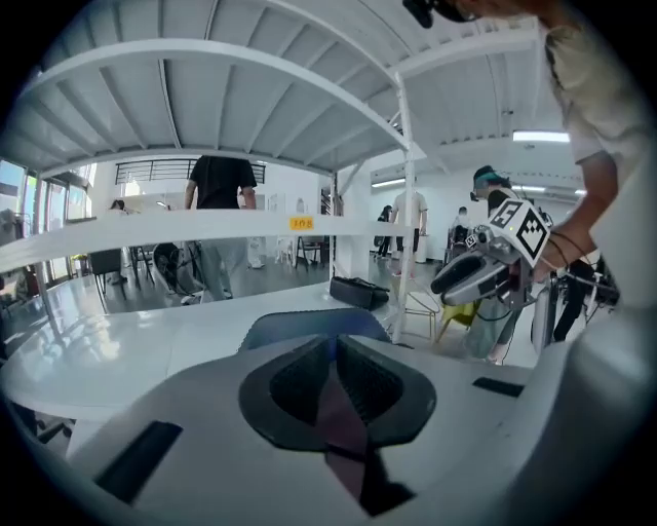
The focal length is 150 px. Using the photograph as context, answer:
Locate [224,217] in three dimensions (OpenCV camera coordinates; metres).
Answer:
(-0.184, -0.077, 0.230)

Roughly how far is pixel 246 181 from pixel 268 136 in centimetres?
48.3

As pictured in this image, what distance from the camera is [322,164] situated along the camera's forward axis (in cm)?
93.7

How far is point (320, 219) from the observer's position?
35.4cm

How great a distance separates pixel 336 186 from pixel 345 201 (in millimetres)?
135

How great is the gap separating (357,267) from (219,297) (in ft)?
3.531

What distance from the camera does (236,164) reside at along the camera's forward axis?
876 millimetres

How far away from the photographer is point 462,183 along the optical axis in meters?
3.046

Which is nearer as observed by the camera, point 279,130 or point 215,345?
point 215,345

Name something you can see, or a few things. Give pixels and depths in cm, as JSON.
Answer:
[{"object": "shelves", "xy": [222, 221], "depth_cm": 22.8}]

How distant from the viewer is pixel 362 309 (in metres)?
0.357

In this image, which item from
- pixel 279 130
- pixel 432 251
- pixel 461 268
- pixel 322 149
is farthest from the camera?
pixel 432 251

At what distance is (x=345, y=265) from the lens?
113.4 cm

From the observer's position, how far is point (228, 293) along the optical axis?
1.496m

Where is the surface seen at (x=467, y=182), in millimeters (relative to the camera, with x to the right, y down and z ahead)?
(3478, -2053, 2953)

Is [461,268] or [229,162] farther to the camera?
[229,162]

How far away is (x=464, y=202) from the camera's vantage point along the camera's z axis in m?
3.123

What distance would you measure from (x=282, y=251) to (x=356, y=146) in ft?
10.485
